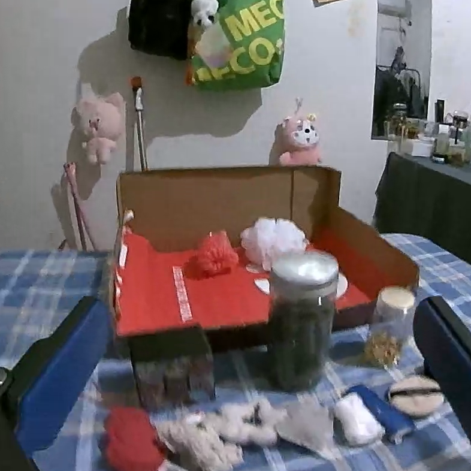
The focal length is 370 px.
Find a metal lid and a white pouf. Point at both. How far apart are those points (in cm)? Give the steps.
Metal lid: pixel (305, 266), depth ≈ 29.5 cm
White pouf: pixel (277, 238), depth ≈ 53.3 cm
Offset across the image ≈ 1.4 cm
Depth offset = 53.3 - 29.5 = 23.8 cm
Straight-line distance = √(offset across the image² + depth offset²) = √(1.4² + 23.8²) = 23.8 cm
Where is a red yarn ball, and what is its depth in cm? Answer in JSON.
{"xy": [132, 444], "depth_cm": 20.8}
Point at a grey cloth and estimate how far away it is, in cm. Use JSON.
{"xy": [308, 426], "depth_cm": 24.7}
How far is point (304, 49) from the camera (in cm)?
135.3
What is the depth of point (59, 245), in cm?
137.0
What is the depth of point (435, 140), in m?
1.445
